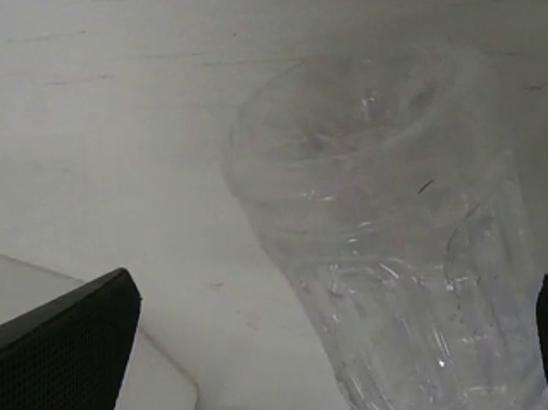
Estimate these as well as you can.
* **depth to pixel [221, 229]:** 9.0 in
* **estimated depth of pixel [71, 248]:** 10.1 in
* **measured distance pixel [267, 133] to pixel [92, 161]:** 2.5 in
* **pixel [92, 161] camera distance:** 8.9 in
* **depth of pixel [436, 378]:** 9.3 in
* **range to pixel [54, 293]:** 10.3 in
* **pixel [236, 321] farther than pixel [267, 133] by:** 2.3 in
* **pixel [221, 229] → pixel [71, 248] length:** 2.5 in
